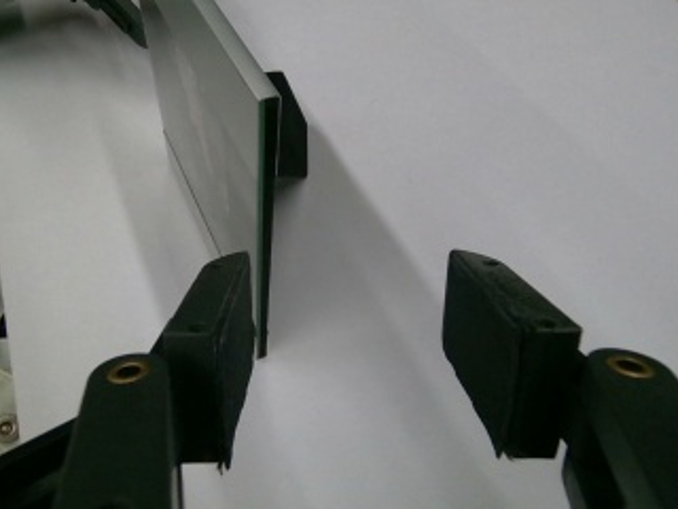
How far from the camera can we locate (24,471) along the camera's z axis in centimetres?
5.9

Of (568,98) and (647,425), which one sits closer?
(647,425)

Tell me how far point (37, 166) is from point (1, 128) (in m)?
0.06

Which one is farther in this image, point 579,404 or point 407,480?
point 407,480

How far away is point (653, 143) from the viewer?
0.951 feet

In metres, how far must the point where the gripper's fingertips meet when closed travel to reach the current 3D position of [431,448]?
0.14

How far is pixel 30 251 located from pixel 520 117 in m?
0.33

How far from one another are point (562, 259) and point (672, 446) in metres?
0.22

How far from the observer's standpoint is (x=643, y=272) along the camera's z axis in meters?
0.25

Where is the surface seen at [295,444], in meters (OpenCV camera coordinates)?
(-0.021, 0.090, 0.218)

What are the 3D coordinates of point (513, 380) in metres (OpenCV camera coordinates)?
(0.027, 0.019, 0.073)

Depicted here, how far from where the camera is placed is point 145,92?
0.34 meters

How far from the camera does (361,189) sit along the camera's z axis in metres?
0.29

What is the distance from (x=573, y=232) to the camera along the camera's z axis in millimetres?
263

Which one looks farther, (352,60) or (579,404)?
(352,60)

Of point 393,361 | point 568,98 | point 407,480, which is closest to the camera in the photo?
point 407,480

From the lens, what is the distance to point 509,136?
299mm

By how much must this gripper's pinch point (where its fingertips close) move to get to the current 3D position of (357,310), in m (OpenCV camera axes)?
(0.007, 0.023, 0.135)

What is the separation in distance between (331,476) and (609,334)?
15.2cm

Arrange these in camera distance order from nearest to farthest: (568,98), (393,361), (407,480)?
(407,480) → (393,361) → (568,98)

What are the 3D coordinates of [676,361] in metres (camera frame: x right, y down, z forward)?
(0.160, 0.051, 0.228)

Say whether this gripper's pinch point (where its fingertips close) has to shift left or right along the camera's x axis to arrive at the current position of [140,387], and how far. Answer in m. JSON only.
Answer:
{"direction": "left", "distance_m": 0.029}

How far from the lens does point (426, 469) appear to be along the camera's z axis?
0.688 feet

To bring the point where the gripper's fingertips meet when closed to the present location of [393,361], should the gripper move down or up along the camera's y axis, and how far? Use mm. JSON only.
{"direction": "down", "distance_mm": 47}

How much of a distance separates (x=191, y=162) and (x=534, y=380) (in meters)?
0.21

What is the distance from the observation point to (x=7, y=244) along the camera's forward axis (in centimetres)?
28.3

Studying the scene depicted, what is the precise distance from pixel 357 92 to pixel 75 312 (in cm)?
23.3
